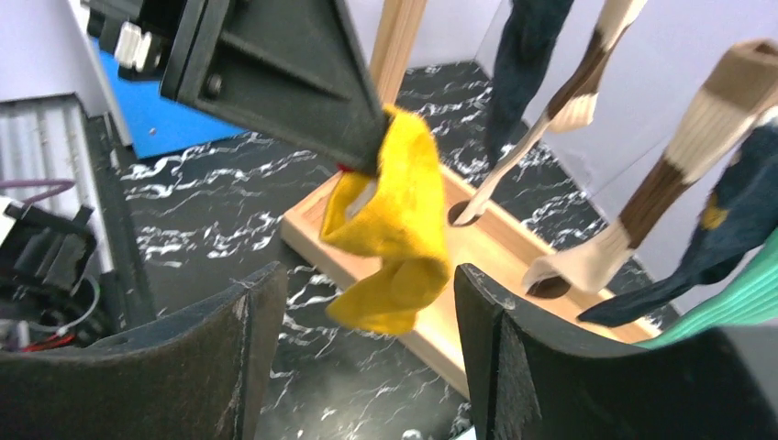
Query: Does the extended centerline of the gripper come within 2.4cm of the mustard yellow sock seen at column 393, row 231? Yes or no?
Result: Yes
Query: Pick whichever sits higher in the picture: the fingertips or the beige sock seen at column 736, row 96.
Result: The beige sock seen at column 736, row 96
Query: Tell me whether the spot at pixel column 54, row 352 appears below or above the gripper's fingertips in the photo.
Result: Below
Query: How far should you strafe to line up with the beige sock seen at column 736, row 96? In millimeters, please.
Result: right by 204
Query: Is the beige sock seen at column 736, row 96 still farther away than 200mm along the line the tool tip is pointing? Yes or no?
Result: No
